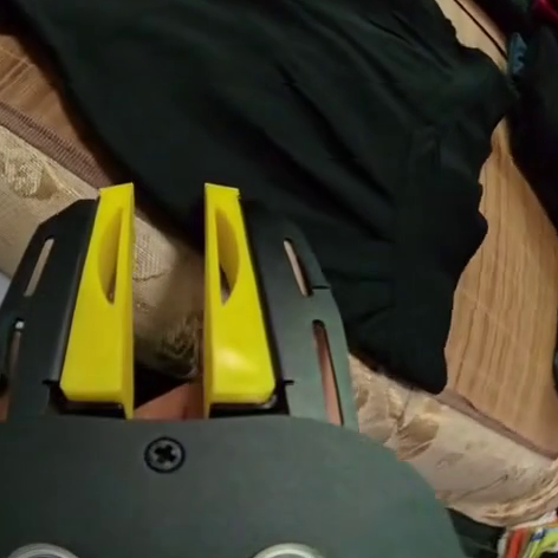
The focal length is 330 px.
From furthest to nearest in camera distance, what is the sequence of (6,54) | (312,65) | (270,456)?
(312,65) > (6,54) > (270,456)

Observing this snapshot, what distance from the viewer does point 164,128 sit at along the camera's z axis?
0.192m

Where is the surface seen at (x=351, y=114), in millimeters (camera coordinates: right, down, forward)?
(70, -137, 266)

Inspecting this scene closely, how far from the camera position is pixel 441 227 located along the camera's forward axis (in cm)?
30.6

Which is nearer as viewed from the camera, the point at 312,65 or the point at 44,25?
the point at 44,25

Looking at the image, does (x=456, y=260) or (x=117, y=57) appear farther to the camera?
(x=456, y=260)

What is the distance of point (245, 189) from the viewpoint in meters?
0.215

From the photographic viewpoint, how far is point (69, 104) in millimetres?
167

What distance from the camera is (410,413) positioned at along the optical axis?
30.5cm

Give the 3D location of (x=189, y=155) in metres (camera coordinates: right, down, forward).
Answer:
(-0.057, -0.081, 0.200)

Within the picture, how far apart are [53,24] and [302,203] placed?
9.15 inches

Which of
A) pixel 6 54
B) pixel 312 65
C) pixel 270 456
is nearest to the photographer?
pixel 270 456

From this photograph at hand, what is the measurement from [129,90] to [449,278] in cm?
32.5

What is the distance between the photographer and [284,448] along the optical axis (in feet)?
0.183

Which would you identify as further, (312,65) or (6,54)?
(312,65)

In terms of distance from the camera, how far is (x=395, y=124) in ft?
0.968

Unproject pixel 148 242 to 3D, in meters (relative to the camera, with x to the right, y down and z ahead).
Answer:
(-0.081, -0.021, 0.193)

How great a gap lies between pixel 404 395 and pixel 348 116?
9.80 inches

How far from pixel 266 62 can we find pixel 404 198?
168mm

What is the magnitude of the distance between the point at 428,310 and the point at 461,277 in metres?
0.089

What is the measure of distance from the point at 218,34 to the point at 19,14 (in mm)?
162

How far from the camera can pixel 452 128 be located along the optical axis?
337 mm

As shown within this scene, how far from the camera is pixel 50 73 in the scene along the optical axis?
0.159 meters
